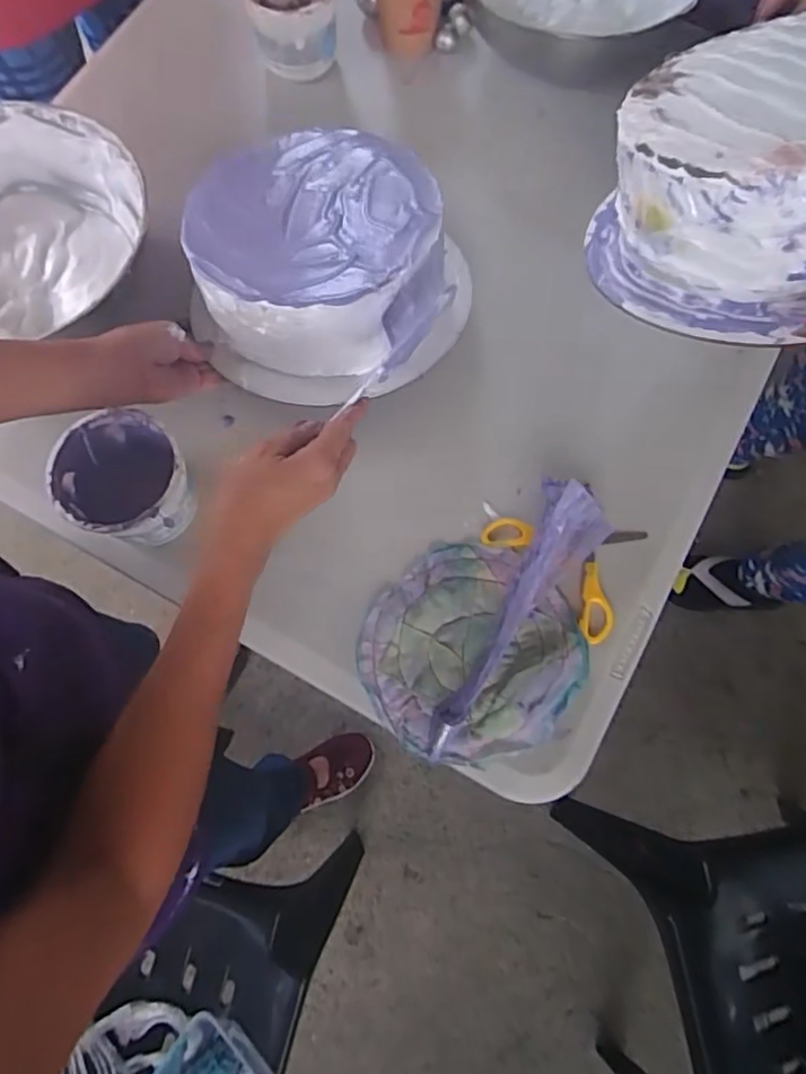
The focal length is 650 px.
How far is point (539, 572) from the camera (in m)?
0.45
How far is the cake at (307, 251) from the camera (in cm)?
51.7
